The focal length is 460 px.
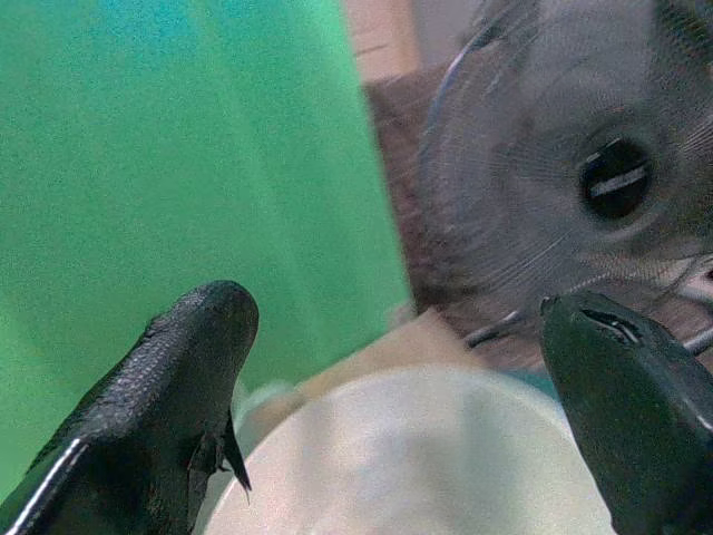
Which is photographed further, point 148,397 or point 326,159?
point 326,159

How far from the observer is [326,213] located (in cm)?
32.2

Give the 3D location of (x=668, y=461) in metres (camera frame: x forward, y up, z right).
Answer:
(0.063, -0.027, 0.043)

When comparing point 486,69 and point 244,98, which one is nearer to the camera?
point 244,98

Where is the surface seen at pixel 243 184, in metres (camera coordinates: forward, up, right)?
(0.293, 0.053, -0.076)

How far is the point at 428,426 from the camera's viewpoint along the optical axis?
25.1 cm

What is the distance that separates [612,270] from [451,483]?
18.76 inches

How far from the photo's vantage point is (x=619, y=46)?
49.6 centimetres

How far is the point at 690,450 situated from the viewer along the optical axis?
0.060m

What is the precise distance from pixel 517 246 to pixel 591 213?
0.093m

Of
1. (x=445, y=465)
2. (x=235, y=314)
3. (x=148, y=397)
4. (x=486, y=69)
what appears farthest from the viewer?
(x=486, y=69)

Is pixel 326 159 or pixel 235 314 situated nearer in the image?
pixel 235 314

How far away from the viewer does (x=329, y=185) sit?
0.315 meters

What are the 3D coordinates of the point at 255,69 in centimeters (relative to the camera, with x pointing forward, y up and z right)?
(27.3, 11.9, -6.3)

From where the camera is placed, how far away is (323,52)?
0.935 ft

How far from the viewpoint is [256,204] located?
30.1cm

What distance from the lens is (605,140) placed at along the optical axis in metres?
0.514

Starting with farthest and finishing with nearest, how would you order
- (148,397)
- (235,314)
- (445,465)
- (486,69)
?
(486,69) > (445,465) > (235,314) > (148,397)

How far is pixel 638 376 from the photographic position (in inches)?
2.71

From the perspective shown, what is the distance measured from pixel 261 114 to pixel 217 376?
0.237 metres

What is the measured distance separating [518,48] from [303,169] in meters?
0.317

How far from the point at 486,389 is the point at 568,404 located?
0.508ft

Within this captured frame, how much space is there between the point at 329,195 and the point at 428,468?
185mm
